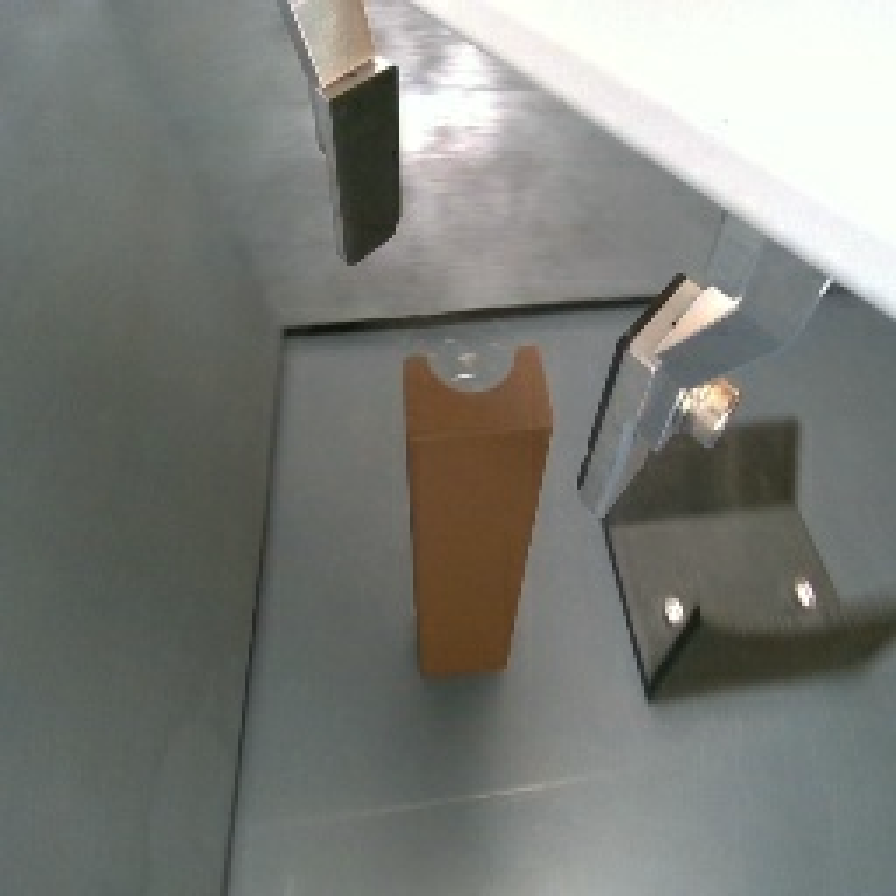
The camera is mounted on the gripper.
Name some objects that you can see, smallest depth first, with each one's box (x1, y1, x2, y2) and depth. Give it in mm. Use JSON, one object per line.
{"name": "metal bracket", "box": [280, 0, 402, 266], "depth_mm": 124}
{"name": "brown rectangular block", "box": [402, 346, 553, 676], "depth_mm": 181}

